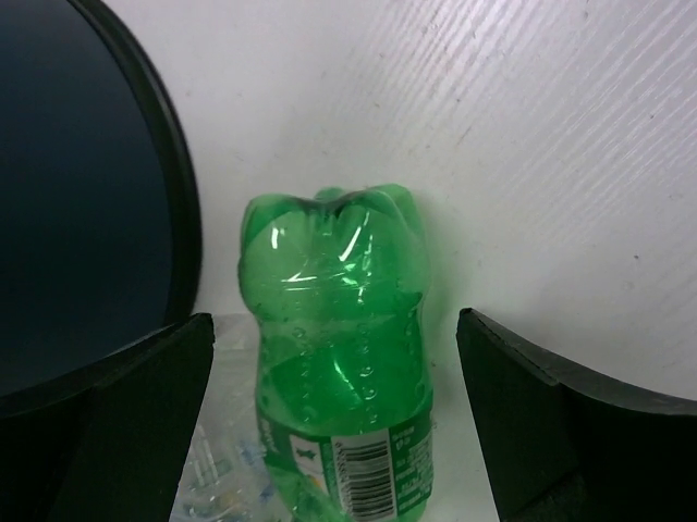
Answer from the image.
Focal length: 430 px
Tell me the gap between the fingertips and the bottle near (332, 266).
Around 3.0 cm.
